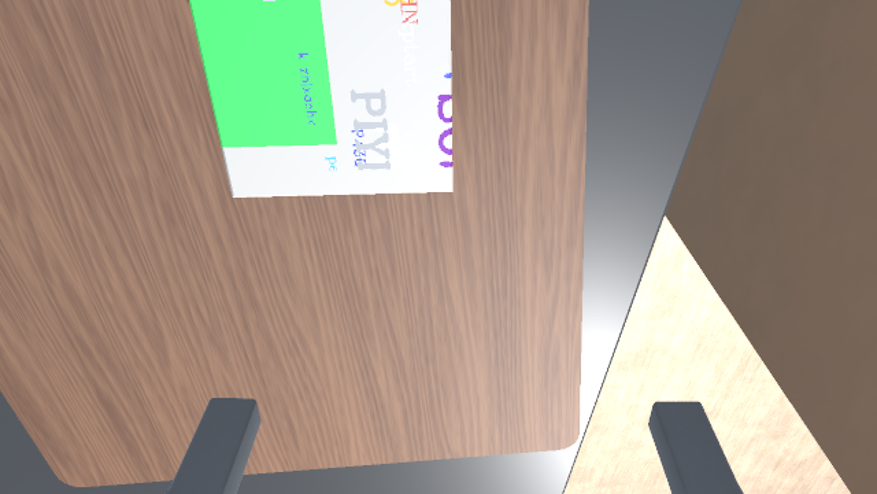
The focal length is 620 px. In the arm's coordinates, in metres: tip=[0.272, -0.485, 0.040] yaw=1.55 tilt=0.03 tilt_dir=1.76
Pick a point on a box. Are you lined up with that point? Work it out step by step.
Box: at (329, 93)
Spot straight below the gripper: (443, 158)
Error right in the picture ~ -0.032 m
Error up in the picture ~ 0.044 m
Picture right, in the arm's axes = (cos(yaw), sin(yaw)) = (cos(1.55), sin(1.55)) = (0.021, 1.000)
Picture up, in the arm's axes = (-sin(yaw), cos(yaw)) = (-1.000, 0.021)
Move = error right * picture right + error up * picture up = -0.032 * (0.021, 1.000) + 0.044 * (-1.000, 0.021) = (-0.045, -0.031) m
New position = tip + move = (0.272, -0.485) + (-0.045, -0.031) = (0.227, -0.516) m
Distance to move = sqrt((-0.045)**2 + (-0.031)**2) = 0.055 m
Lined up (within 0.02 m)? 0.055 >= 0.02, so no
